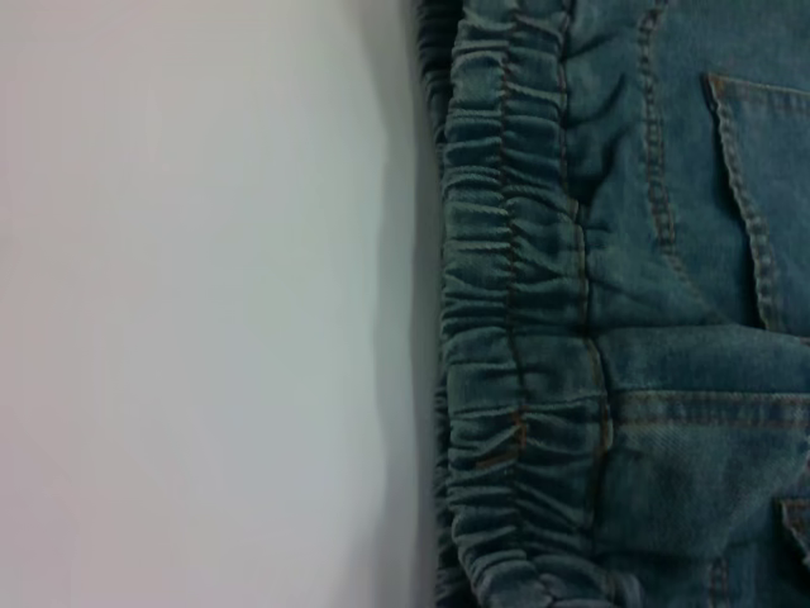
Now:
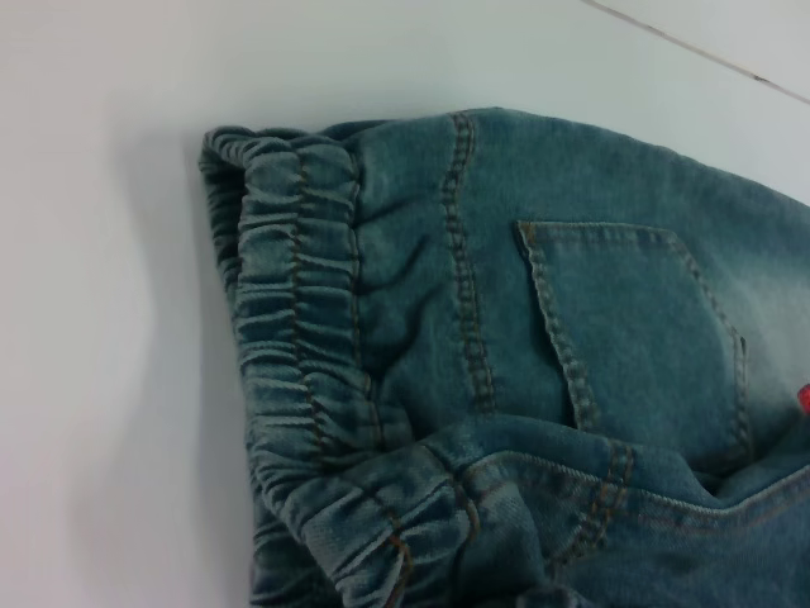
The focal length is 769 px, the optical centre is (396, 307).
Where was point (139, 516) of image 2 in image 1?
[366, 307]
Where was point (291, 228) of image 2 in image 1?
[502, 56]
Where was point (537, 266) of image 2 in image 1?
[724, 120]
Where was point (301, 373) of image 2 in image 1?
[504, 197]
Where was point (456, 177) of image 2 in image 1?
[654, 18]
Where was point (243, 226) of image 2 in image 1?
[457, 51]
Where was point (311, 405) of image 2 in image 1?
[510, 229]
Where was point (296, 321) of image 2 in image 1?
[503, 148]
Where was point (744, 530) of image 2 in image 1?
out of view
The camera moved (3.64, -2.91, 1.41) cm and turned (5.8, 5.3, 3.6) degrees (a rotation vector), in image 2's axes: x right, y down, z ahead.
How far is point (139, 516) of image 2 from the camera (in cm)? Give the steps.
In image 1: (366, 307)
Lens distortion: small
With the camera's turn undone = (366, 307) rotated by (-5.8, -5.3, -3.6) degrees = (296, 390)
Shift in x = 296 − 139 = 157 px
Pixels from centre = 296 − 396 = -100 px
Depth = (focal length × move right − pixels from centre × move ahead) / shift = (769 × 3.64 − (-100) × 1.41) / 157 = (2799.16 − (-141)) / 157 = 2940.16 / 157 = 18.7 cm
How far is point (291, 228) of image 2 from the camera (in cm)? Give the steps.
In image 1: (502, 56)
Lens distortion: small
With the camera's turn undone = (502, 56) rotated by (-5.8, -5.3, -3.6) degrees = (415, 137)
Shift in x = 415 − 291 = 124 px
Pixels from centre = 415 − 396 = 19 px
Depth = (focal length × move right − pixels from centre × move ahead) / shift = (769 × 3.64 − 19 × 1.41) / 124 = (2799.16 − 26.79) / 124 = 2772.37 / 124 = 22.4 cm
